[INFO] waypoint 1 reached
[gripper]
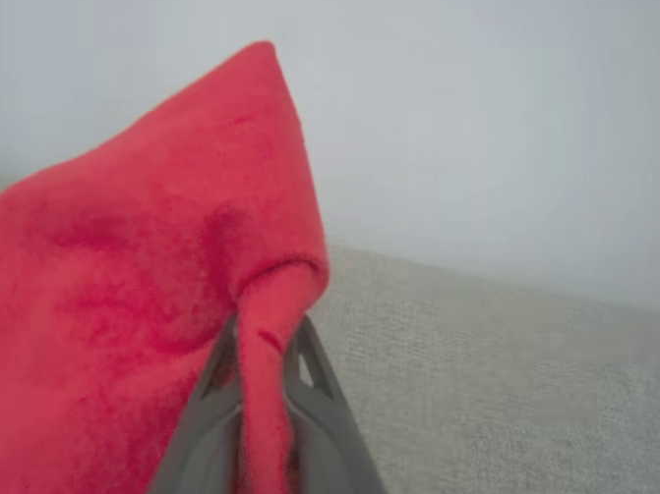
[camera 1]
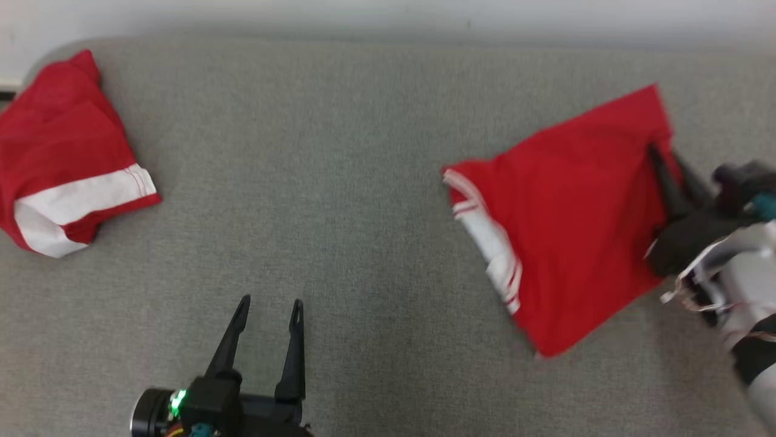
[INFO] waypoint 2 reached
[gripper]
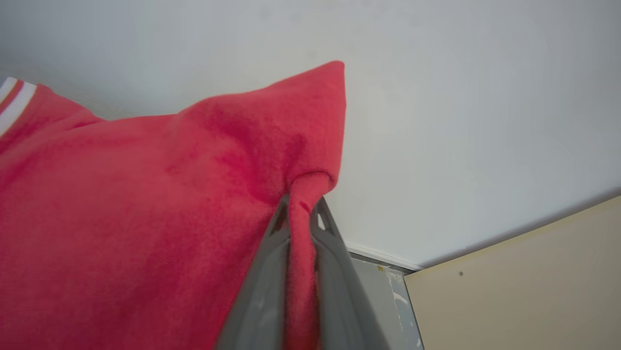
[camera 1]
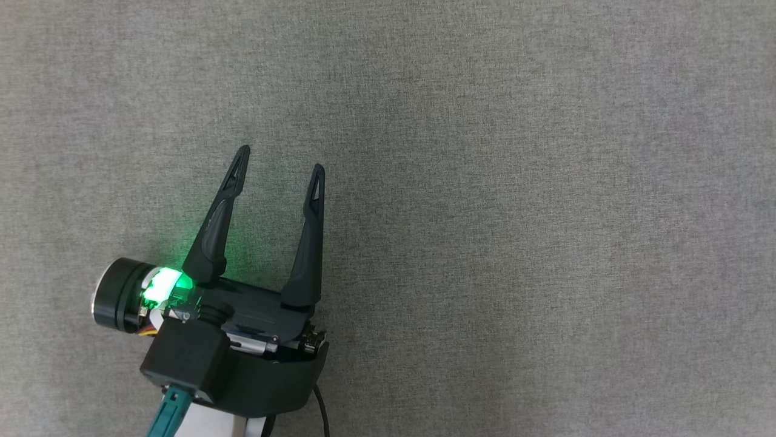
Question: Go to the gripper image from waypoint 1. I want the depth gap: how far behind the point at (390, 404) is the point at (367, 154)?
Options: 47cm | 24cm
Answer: 24cm

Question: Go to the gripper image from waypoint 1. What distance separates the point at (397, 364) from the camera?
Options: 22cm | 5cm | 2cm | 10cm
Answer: 22cm

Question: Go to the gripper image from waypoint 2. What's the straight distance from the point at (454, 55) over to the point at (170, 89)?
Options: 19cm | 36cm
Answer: 36cm

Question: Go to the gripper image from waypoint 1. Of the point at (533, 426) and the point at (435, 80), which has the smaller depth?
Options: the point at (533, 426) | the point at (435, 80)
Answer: the point at (533, 426)

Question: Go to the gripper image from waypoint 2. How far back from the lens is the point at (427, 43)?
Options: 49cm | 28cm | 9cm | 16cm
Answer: 28cm

